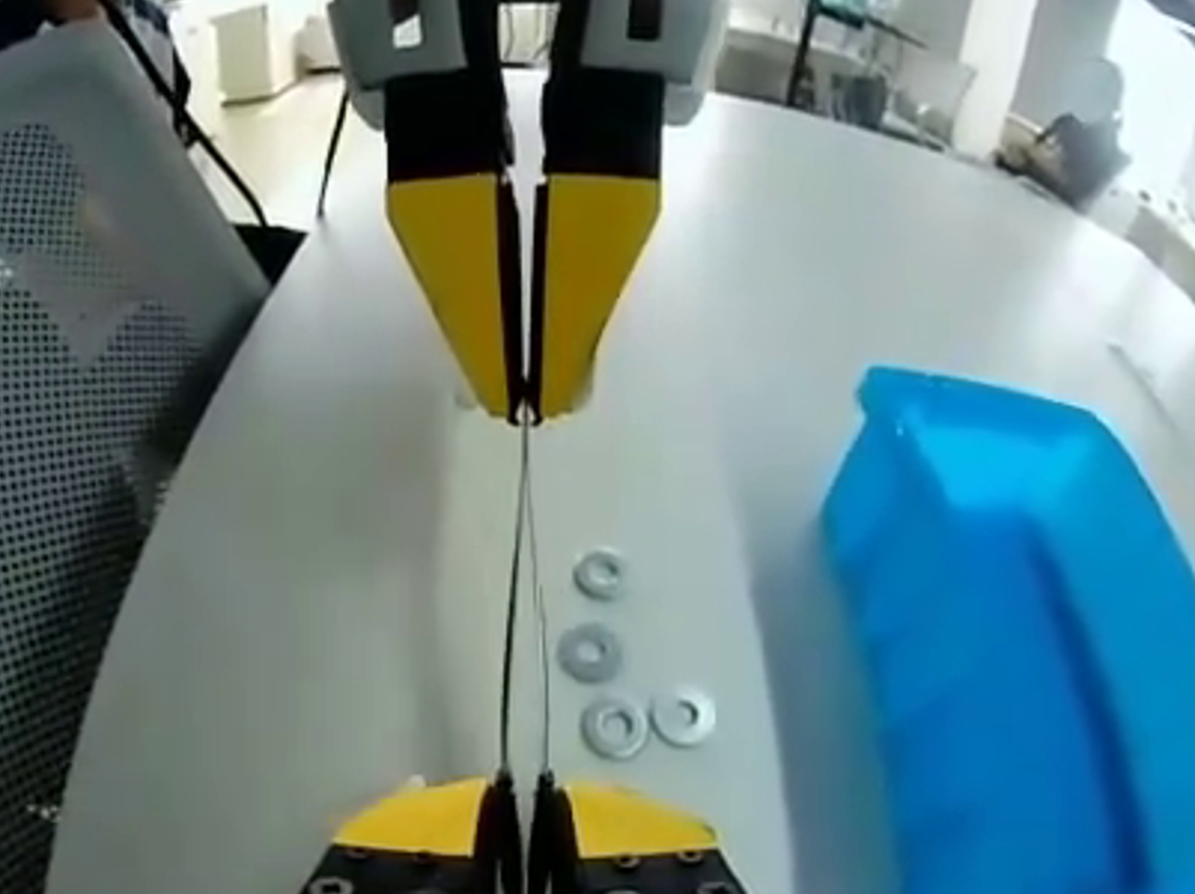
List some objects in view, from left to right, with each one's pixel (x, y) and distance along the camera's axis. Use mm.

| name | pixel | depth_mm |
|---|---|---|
| metal washer | [588, 654] | 153 |
| metal washer | [600, 573] | 169 |
| metal washer | [612, 728] | 141 |
| metal washer | [683, 716] | 143 |

